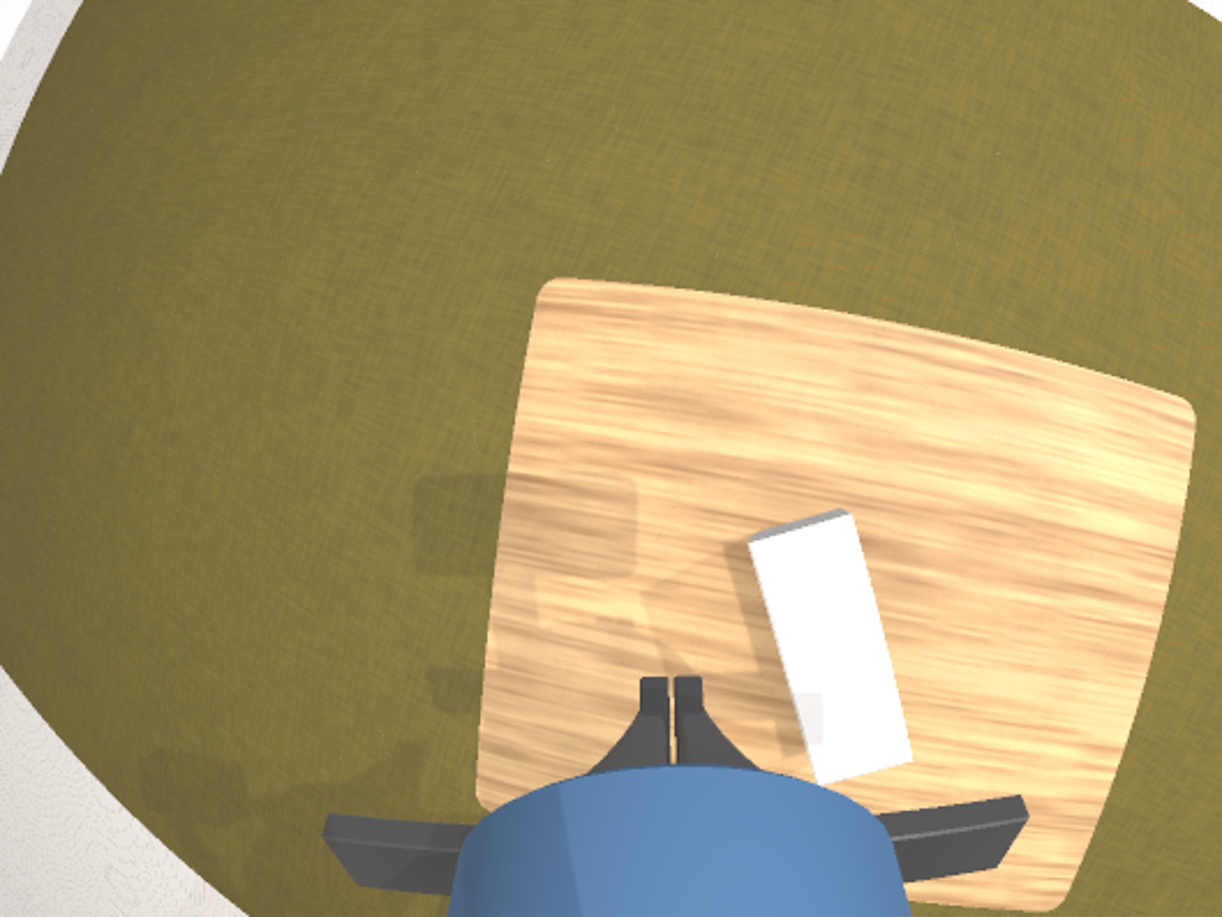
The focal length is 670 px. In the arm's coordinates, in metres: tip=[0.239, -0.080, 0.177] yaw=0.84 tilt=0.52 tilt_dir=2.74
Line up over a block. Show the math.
Block: at (832, 645)
Spot straight below the gripper: (729, 585)
Offset right in the picture ≈ 0.042 m
Offset up in the picture ≈ -0.014 m
Picture right, in the arm's axes = (cos(yaw), sin(yaw)) = (cos(0.84), sin(0.84)) = (0.667, 0.745)
Picture up, in the arm's axes = (-sin(yaw), cos(yaw)) = (-0.745, 0.667)
Move = offset right × picture right + offset up × picture up = 0.042 × (0.667, 0.745) + (-0.014) × (-0.745, 0.667) = (0.038, 0.022) m
New position = tip + move = (0.239, -0.080) + (0.038, 0.022) = (0.277, -0.058) m
Distance to move = √(0.038² + 0.022²) = 0.044 m
Already lined up (within 0.02 m)? 0.044 ≥ 0.02, so no
